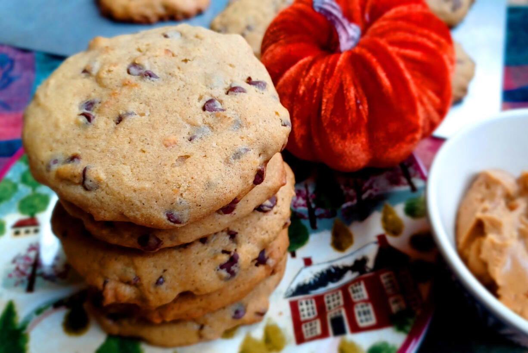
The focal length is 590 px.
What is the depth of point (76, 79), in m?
0.187
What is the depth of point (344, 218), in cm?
23.7
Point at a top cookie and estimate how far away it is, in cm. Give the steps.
Location: (156, 126)
Endpoints: (25, 145), (284, 109)
Apparent span = √((284 − 25)² + (145 − 109)²) = 261 px
Real span ≈ 7.8 cm
Distance from the camera = focal length × real span ÷ apparent span = 590 × 7.8 ÷ 261 = 17.6 cm
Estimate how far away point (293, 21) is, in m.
0.236
